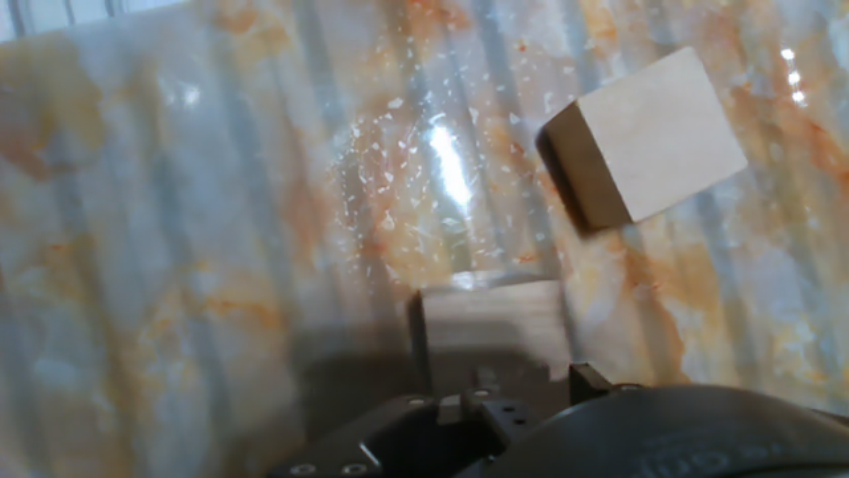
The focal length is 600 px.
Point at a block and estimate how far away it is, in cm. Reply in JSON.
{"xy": [644, 141], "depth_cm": 25.8}
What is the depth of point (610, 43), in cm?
32.0
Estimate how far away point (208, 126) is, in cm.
30.3
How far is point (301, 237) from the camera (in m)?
0.306
